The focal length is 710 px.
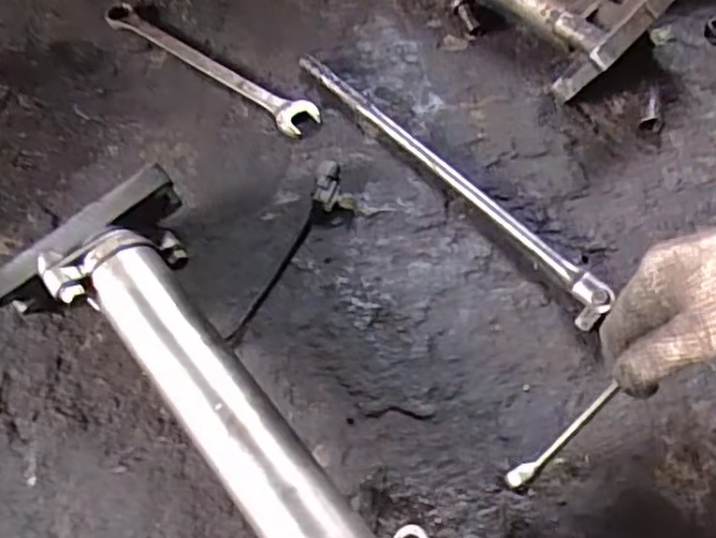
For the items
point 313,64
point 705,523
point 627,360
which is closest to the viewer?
point 627,360

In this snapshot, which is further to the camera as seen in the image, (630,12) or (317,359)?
(630,12)

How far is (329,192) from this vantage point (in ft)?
1.905

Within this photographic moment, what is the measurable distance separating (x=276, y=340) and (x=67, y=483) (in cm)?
17.3

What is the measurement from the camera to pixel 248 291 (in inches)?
21.78

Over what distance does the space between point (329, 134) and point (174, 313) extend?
0.239 meters

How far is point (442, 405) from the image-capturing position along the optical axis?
509 mm

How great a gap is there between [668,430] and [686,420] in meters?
0.016

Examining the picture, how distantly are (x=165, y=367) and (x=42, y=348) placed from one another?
13.7 cm

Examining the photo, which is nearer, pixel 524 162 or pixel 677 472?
pixel 677 472

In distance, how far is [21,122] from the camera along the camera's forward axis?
2.073 feet

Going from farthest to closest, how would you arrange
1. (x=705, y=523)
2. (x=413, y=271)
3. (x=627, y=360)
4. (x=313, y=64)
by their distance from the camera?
(x=313, y=64) > (x=413, y=271) > (x=705, y=523) > (x=627, y=360)

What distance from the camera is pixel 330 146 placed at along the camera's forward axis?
24.42 inches

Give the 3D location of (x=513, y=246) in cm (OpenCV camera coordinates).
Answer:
(12.4, -1.8, 56.8)

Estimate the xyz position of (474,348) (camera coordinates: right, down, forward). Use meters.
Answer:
(0.088, 0.059, 0.532)

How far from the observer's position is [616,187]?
60.2 centimetres

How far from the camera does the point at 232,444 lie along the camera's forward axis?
0.425m

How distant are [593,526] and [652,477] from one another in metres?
0.055

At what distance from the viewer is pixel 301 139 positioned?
0.623 meters

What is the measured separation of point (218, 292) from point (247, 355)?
0.060 meters

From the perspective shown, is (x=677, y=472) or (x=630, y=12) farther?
(x=630, y=12)

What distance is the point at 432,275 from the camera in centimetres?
56.1

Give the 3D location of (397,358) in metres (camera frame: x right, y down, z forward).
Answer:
(0.029, 0.066, 0.525)
